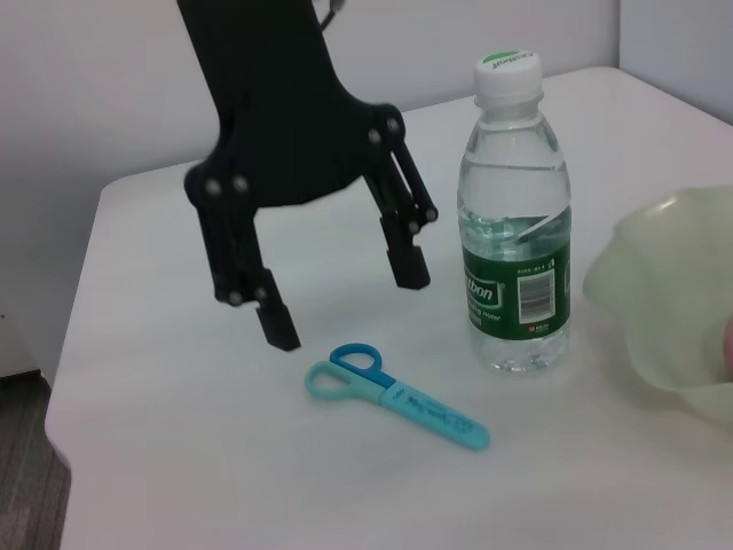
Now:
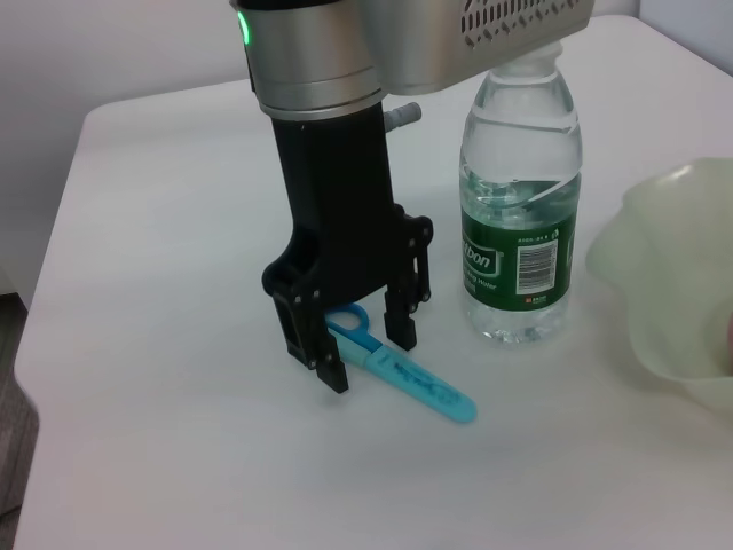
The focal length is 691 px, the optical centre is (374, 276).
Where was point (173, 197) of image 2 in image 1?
[188, 259]
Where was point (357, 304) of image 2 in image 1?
[369, 344]
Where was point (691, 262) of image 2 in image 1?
[684, 286]
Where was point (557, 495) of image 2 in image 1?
[573, 511]
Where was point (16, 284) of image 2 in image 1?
[39, 361]
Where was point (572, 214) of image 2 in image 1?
[565, 245]
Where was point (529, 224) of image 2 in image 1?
[527, 255]
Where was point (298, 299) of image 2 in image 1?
moved
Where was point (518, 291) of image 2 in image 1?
[521, 320]
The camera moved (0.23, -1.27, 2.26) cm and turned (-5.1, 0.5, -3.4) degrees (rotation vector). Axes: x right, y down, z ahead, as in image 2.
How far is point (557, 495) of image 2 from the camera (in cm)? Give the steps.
In image 1: (573, 511)
Lens distortion: small
With the camera's turn undone = (573, 511) rotated by (5.1, -0.5, 3.4) degrees = (549, 455)
Disparity in y = 455 − 495 = -40 px
Pixels from centre = 455 − 276 = 179 px
Depth = (focal length × move down − pixels from centre × move ahead) ÷ disparity = (691 × (-1.27) − 179 × 2.26) ÷ (-40) = (-877.57 − 404.54) ÷ (-40) = -1282.11 ÷ (-40) = 32.1 cm
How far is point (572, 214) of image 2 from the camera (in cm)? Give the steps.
In image 1: (565, 245)
Lens distortion: small
With the camera's turn undone = (565, 245) rotated by (5.1, -0.5, 3.4) degrees = (563, 194)
Disparity in y = 194 − 214 = -20 px
Pixels from centre = 194 − 276 = -82 px
Depth = (focal length × move down − pixels from centre × move ahead) ÷ disparity = (691 × (-1.27) − (-82) × 2.26) ÷ (-20) = (-877.57 − (-185.32)) ÷ (-20) = -692.25 ÷ (-20) = 34.6 cm
